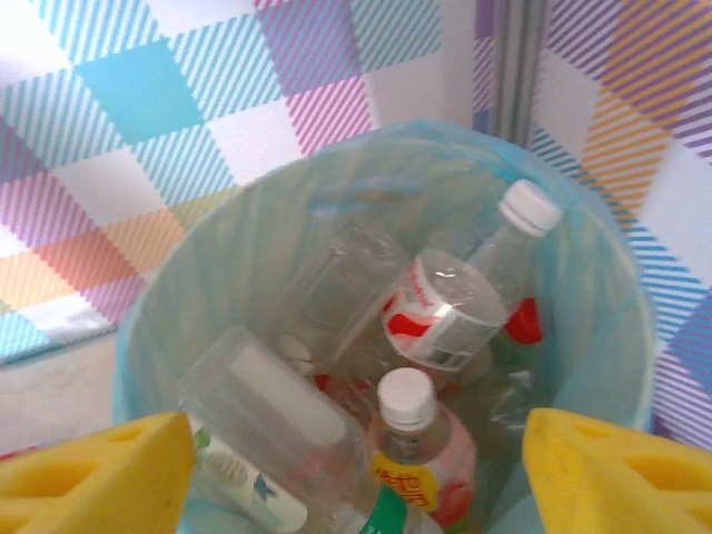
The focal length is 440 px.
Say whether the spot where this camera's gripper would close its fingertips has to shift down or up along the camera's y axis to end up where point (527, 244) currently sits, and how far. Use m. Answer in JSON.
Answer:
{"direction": "up", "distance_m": 0.049}

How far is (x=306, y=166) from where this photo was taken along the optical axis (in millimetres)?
309

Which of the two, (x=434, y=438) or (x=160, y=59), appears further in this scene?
(x=160, y=59)

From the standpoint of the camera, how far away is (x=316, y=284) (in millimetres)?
350

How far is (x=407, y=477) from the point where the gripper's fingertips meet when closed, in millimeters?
176

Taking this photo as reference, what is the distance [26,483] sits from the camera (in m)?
0.067

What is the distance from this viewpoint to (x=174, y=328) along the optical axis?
0.260 meters

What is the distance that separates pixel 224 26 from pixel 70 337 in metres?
0.511

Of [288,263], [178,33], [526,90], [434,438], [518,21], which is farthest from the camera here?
[526,90]

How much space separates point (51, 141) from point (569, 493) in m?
0.527

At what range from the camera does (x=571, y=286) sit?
243mm

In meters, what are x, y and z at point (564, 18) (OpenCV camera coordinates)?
(0.199, -0.233, 0.404)

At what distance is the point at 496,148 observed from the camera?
0.825 feet

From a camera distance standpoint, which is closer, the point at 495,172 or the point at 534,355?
the point at 495,172

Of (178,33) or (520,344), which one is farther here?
(178,33)

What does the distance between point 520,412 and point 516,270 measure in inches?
4.04

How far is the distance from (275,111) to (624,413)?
1.388 ft

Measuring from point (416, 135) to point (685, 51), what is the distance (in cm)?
19.7

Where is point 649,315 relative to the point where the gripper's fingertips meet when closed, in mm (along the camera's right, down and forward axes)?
(127, -15, 93)

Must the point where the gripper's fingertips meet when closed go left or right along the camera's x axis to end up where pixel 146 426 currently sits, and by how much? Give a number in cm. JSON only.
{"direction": "left", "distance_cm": 4.0}

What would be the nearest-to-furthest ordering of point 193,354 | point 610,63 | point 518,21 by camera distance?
point 193,354 → point 610,63 → point 518,21

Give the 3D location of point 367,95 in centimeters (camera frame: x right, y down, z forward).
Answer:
(1.9, -19.3, 48.5)

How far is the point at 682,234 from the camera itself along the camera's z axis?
346mm

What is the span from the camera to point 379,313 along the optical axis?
30.2 cm

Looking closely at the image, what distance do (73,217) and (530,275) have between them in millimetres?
502

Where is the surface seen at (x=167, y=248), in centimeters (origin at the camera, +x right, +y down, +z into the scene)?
(-24.1, -2.6, 57.2)

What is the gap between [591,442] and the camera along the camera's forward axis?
0.073 m
